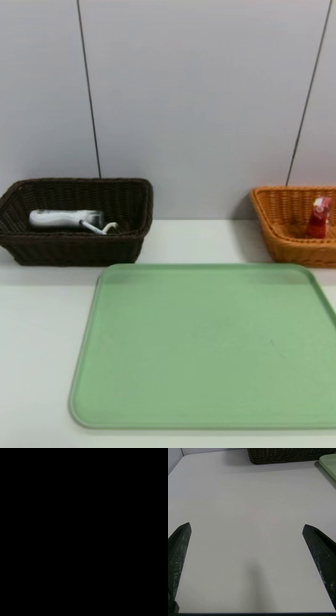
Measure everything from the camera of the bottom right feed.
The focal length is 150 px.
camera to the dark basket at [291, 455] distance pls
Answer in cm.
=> about 42.2 cm
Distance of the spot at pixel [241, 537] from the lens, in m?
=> about 0.238 m
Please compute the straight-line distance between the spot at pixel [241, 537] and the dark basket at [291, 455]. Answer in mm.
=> about 310 mm
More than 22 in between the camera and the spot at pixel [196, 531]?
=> nope
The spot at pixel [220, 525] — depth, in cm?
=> about 25.9 cm
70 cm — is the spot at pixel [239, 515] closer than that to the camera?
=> yep
